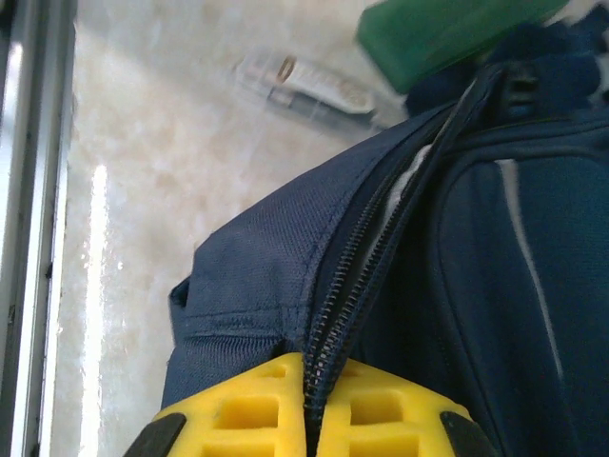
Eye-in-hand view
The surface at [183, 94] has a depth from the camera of 10.8 in.
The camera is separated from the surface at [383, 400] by 2.8 in.
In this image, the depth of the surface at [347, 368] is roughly 3.2 in.
